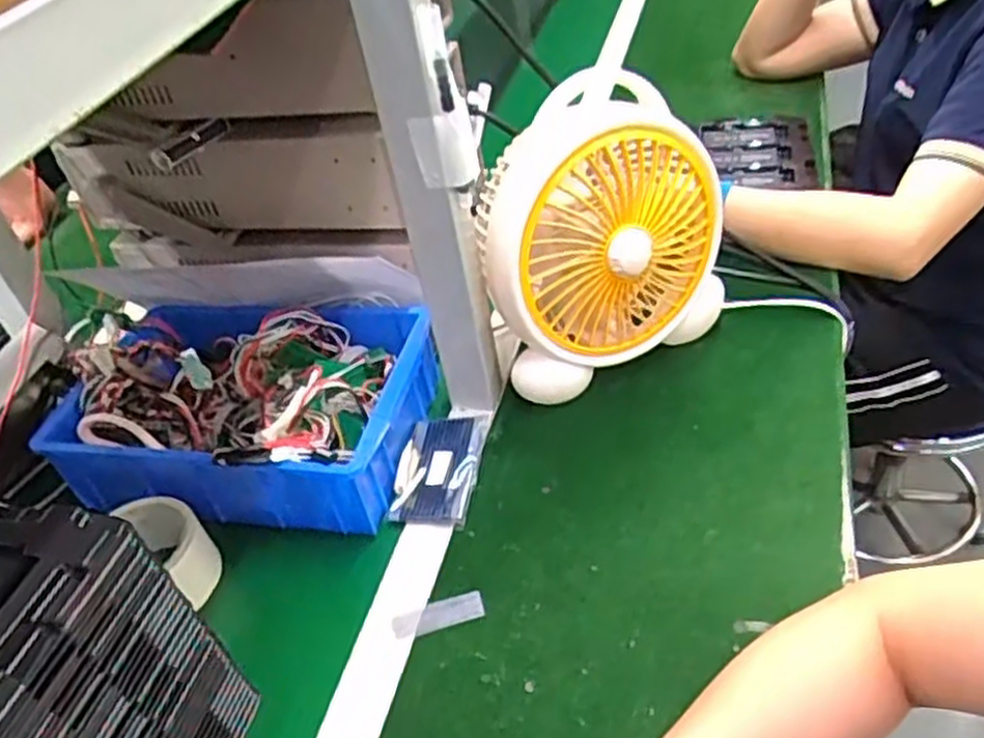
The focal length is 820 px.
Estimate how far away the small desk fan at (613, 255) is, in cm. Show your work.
Opposite edges: (583, 69), (581, 393)
Physical size ~ 27.5 cm
Size in pixels = sqrt((583 - 581)**2 + (393 - 69)**2) = 324 px
Distance = focal length * physical size / size in pixels = 820 * 27.5 / 324 = 69.6 cm
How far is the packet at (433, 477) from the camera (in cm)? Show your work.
Opposite edges: (452, 415), (424, 524)
Physical size ~ 9.5 cm
Size in pixels = sqrt((452 - 424)**2 + (524 - 415)**2) = 113 px
Distance = focal length * physical size / size in pixels = 820 * 9.5 / 113 = 68.9 cm
